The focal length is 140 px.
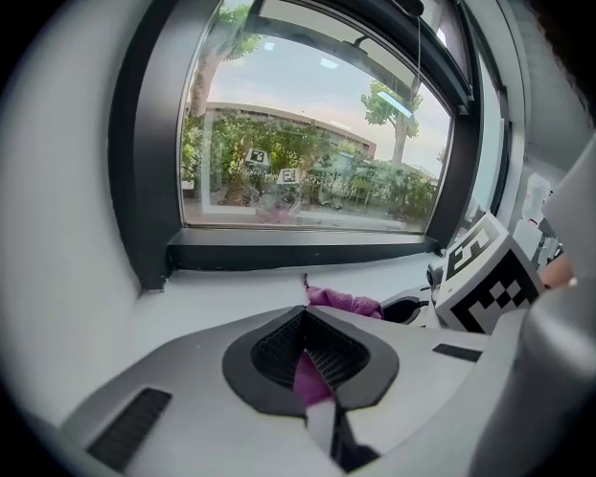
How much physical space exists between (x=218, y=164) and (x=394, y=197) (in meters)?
0.503

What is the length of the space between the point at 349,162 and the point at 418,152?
302 millimetres

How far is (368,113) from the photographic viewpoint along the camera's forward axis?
276mm

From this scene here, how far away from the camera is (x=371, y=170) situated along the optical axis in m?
0.351

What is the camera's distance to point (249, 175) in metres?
0.282

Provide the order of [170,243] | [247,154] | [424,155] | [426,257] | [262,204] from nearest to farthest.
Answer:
[170,243], [247,154], [262,204], [424,155], [426,257]

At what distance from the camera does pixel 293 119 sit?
252mm

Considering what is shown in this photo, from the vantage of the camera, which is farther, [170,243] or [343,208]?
[343,208]

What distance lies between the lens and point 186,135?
0.206 m

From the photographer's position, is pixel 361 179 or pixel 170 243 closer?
pixel 170 243

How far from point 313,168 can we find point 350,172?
0.102 m

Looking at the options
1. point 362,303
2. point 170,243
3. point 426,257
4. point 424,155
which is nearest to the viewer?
point 362,303

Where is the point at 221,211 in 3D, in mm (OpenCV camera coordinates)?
(-165, -59, 292)

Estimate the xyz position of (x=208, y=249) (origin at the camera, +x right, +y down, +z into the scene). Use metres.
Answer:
(-0.149, 0.019, 0.221)

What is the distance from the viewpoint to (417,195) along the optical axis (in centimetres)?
44.3

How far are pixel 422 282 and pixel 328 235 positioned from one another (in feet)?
0.934

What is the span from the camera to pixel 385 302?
171 mm

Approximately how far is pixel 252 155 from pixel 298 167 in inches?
3.99

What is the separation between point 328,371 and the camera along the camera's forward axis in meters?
0.075

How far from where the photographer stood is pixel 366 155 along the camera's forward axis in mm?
329

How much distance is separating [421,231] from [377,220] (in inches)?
12.37

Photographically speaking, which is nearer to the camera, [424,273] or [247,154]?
[247,154]

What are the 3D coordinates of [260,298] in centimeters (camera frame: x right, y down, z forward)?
(-5.8, 9.2, 21.1)
